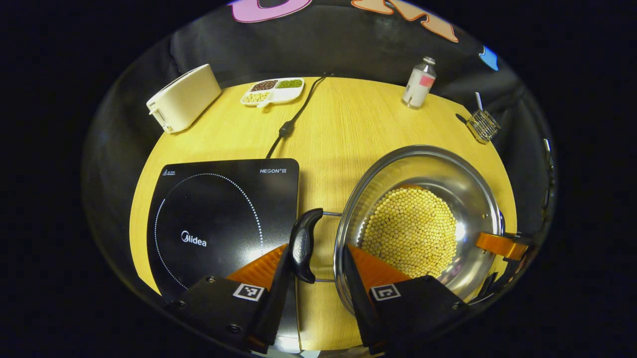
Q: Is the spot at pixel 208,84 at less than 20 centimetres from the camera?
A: Nope.
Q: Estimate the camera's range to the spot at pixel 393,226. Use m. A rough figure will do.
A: Roughly 0.18 metres.
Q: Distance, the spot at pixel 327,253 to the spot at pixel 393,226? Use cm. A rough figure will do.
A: Roughly 10 centimetres.
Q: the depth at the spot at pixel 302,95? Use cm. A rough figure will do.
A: Roughly 35 centimetres.
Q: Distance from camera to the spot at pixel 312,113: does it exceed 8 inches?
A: Yep.
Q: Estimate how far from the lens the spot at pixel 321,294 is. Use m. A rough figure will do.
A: Roughly 0.16 metres.
